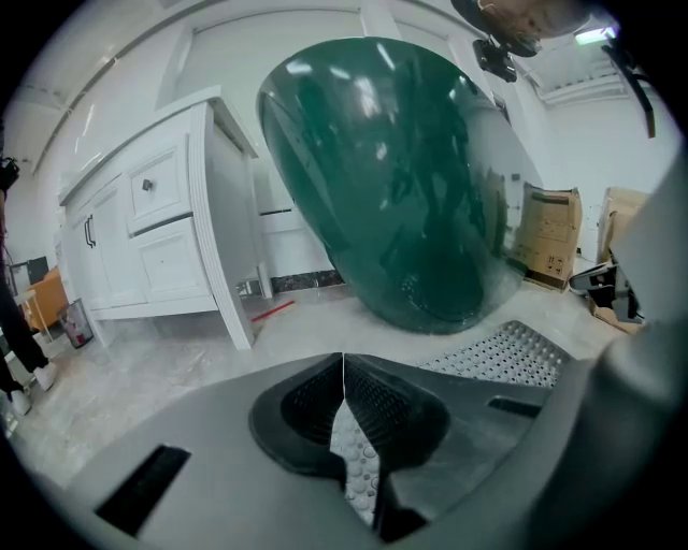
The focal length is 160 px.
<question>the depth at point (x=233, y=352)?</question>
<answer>43.6 cm</answer>
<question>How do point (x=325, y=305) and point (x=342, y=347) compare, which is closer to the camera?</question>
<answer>point (x=342, y=347)</answer>
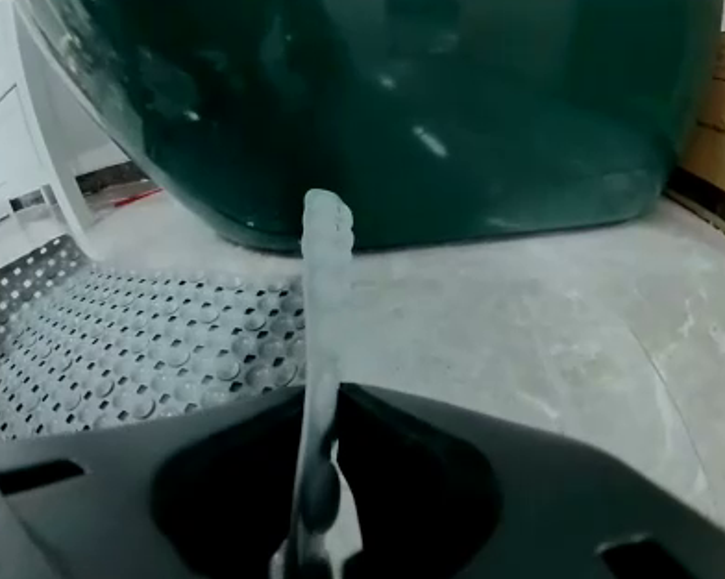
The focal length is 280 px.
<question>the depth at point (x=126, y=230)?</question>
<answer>49.6 cm</answer>
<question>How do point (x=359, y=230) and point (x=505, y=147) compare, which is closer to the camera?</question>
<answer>point (x=505, y=147)</answer>
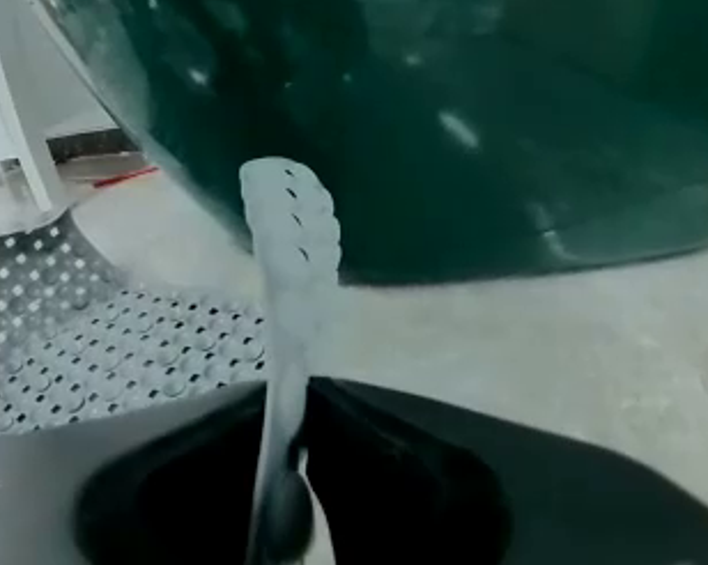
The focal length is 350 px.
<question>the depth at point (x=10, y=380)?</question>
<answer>27.3 cm</answer>
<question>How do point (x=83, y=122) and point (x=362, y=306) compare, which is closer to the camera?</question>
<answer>point (x=362, y=306)</answer>
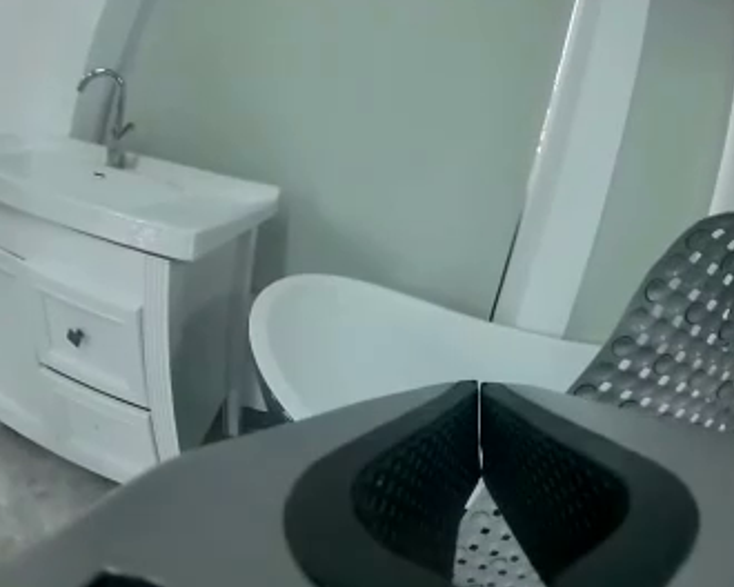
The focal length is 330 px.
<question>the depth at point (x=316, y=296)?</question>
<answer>83.9 cm</answer>
